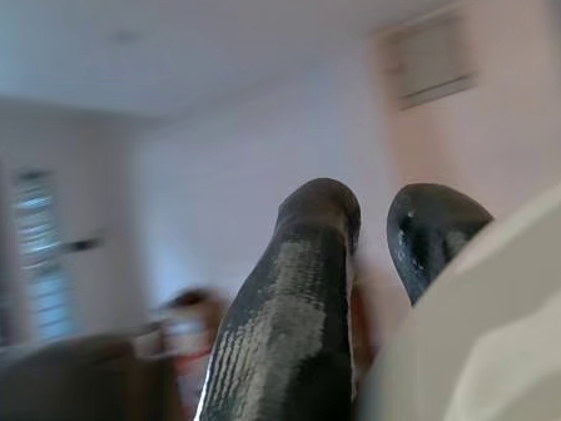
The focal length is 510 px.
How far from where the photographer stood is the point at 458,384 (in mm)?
73

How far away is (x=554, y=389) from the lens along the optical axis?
61mm

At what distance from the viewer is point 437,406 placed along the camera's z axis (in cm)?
7.4

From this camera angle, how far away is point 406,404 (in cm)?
8.0

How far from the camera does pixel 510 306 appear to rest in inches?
3.01

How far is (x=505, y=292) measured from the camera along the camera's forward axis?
0.079 metres

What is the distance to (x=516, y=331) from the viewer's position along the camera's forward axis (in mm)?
72
